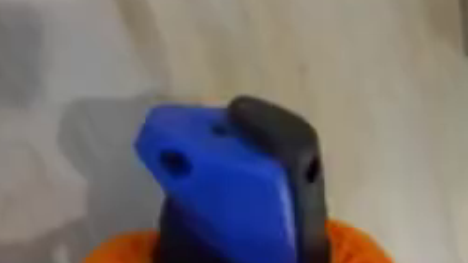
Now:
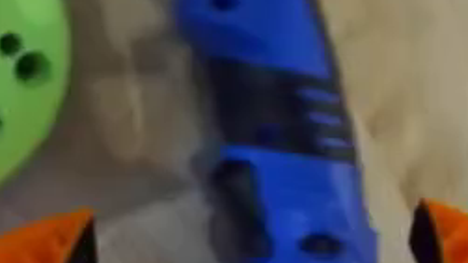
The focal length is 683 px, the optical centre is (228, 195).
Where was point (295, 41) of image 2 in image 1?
moved
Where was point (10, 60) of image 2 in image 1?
out of view
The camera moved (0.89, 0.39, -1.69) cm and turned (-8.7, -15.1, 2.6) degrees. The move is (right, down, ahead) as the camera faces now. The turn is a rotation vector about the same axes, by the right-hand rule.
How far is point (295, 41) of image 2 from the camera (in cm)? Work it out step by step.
Match in image 1: it moved, so can't triangulate
Depth by eye ≈ 18.9 cm
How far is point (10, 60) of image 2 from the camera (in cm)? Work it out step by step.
Match in image 1: out of view, so can't triangulate
Depth by eye ≈ 17.5 cm
